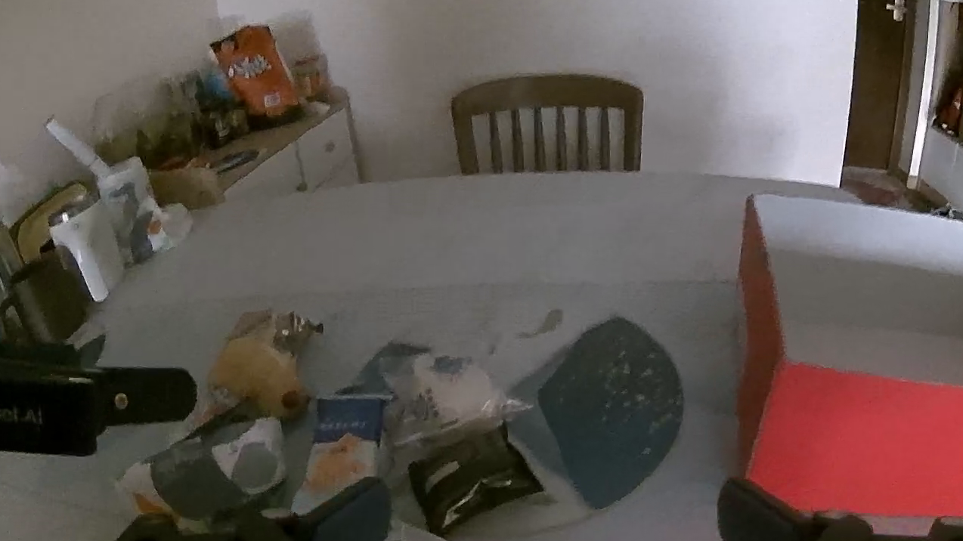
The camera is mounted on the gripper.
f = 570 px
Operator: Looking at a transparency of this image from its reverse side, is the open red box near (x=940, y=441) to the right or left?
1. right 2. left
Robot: 2
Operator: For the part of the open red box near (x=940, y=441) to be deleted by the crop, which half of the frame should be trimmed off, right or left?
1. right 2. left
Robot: 1
